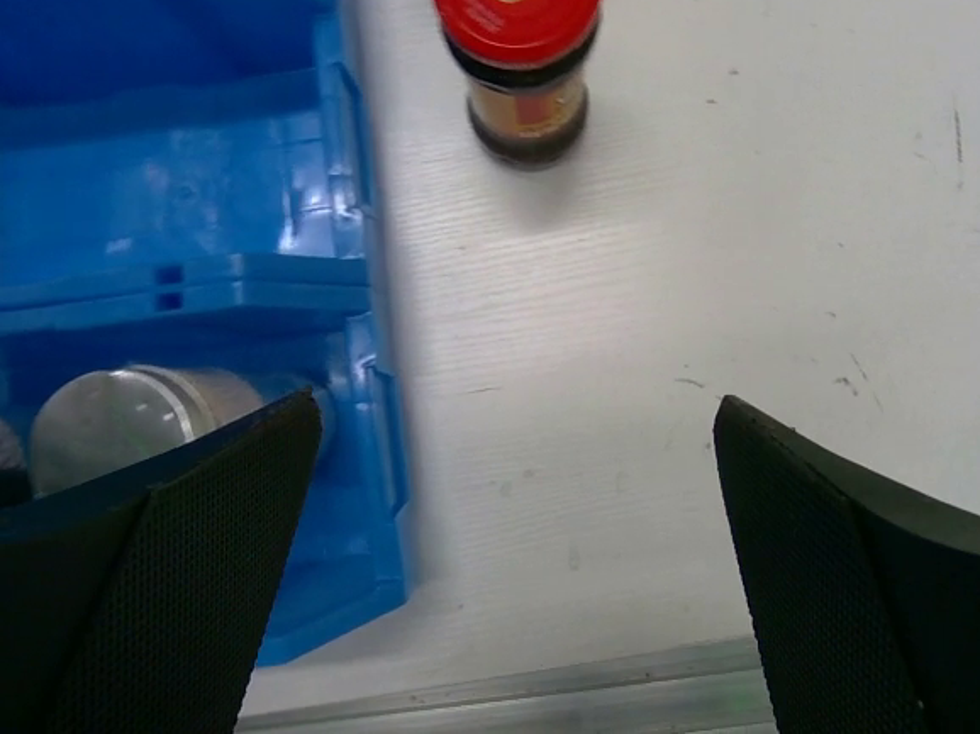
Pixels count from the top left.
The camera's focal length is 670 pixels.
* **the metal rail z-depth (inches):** 14
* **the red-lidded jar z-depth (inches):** 10
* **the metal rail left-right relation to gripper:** right
